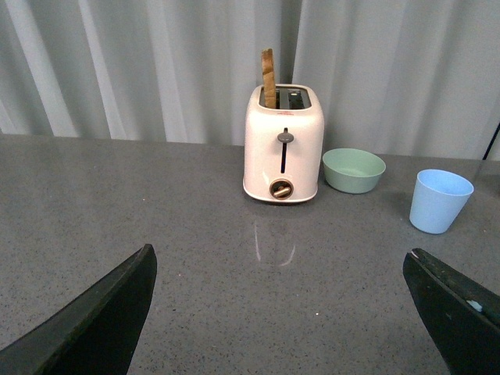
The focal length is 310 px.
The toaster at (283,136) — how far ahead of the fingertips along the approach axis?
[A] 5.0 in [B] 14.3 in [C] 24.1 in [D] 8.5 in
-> B
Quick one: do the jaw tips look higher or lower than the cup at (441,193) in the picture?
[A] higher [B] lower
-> B
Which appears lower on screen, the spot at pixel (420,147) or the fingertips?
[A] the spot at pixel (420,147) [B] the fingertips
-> B
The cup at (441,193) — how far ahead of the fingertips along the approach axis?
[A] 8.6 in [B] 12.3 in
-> B
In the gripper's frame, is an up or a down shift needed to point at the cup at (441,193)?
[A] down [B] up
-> A
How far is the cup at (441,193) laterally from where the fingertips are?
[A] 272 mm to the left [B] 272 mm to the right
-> B
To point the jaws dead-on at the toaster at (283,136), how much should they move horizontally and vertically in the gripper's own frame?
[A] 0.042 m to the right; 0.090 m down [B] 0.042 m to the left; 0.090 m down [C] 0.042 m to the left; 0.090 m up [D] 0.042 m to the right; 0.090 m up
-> A
